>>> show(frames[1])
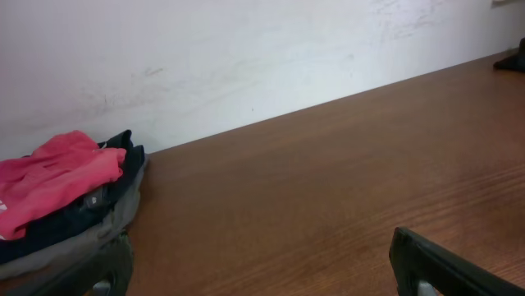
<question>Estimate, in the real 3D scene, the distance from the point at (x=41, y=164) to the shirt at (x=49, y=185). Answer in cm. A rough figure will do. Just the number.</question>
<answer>14</answer>
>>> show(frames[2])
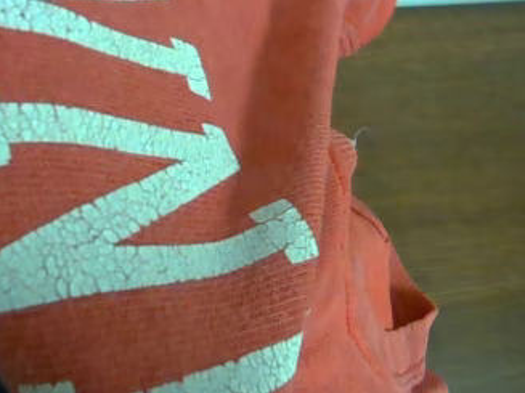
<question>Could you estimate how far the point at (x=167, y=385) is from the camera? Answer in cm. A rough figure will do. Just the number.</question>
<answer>7</answer>
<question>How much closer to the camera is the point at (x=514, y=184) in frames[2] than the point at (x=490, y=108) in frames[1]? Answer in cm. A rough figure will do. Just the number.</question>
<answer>22</answer>
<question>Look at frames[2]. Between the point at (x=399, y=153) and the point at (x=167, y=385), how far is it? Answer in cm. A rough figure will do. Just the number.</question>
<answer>22</answer>
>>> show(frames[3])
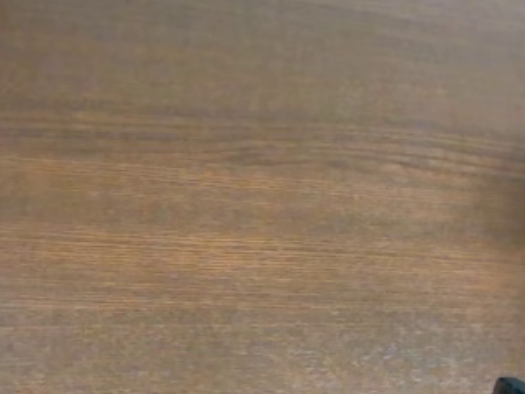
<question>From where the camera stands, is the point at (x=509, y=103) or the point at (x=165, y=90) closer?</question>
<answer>point at (x=165, y=90)</answer>
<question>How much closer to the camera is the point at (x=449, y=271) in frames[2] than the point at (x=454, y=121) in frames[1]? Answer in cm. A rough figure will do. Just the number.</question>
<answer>22</answer>
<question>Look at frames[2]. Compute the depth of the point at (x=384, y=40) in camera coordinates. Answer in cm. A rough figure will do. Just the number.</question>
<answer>28</answer>
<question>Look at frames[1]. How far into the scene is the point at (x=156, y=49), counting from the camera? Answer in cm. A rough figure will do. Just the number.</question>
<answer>52</answer>
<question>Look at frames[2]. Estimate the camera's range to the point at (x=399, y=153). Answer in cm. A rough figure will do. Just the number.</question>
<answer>27</answer>
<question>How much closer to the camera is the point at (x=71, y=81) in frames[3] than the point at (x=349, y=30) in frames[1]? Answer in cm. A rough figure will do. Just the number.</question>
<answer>26</answer>
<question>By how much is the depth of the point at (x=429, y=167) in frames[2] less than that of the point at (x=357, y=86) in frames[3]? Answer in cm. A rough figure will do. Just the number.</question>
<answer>16</answer>
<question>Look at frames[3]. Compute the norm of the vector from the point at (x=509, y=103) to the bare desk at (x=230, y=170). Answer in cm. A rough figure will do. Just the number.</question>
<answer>26</answer>
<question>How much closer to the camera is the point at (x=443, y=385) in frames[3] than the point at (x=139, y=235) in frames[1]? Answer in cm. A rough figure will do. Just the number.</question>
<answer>6</answer>
